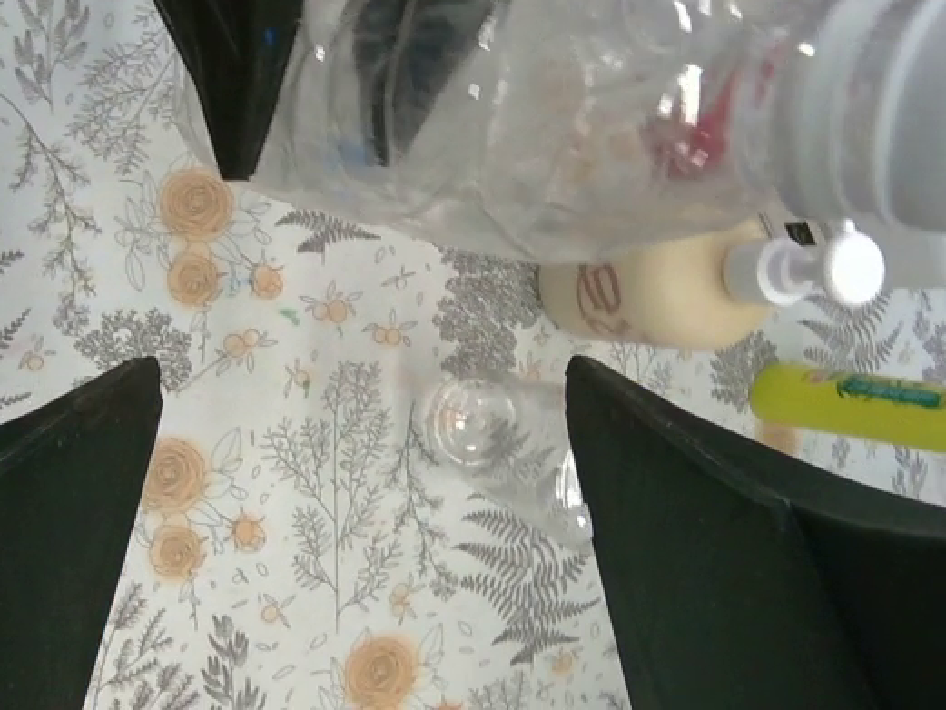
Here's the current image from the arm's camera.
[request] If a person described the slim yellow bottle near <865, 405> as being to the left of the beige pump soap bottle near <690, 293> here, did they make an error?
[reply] yes
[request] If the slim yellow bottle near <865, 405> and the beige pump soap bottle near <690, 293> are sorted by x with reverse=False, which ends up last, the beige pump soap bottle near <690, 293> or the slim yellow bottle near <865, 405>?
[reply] the slim yellow bottle
